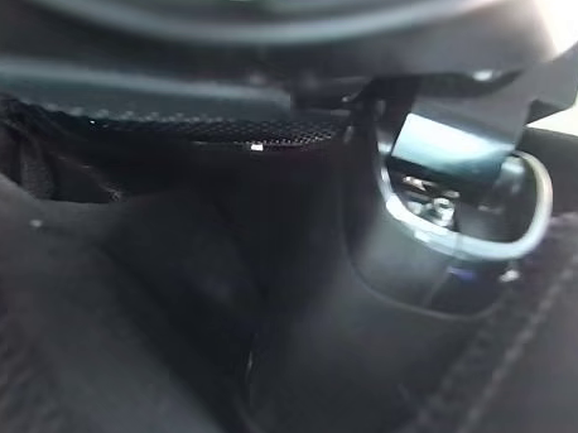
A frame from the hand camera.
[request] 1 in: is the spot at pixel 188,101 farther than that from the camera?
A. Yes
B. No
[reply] A
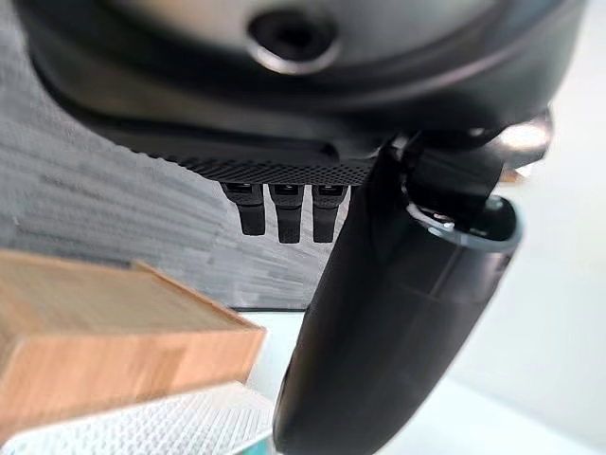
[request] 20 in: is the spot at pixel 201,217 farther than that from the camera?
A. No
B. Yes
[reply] B
